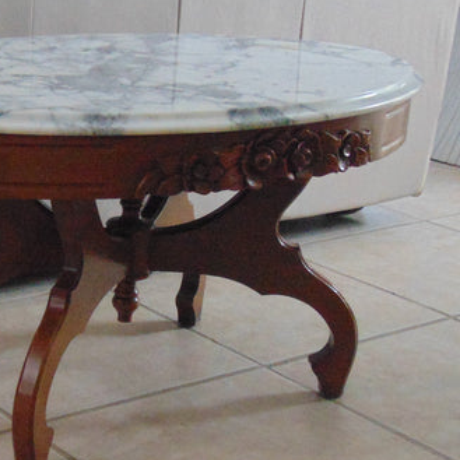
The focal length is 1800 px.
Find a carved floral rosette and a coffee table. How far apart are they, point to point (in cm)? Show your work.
Carved floral rosette: pixel (257, 161), depth: about 219.3 cm
Coffee table: pixel (125, 157), depth: about 213.6 cm
Difference in the image plane: about 16.4 cm
Depth difference = 219.3 - 213.6 = 5.7 cm
Distance = sqrt(difference in the image plane^2 + depth difference^2) = sqrt(16.4^2 + 5.7^2) = 17.4 cm
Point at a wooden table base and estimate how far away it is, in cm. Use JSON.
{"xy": [115, 267], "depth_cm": 241.7}
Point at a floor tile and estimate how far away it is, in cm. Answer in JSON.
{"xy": [84, 358], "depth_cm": 269.0}
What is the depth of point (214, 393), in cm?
257.7
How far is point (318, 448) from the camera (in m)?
2.410
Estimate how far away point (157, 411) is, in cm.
251.0
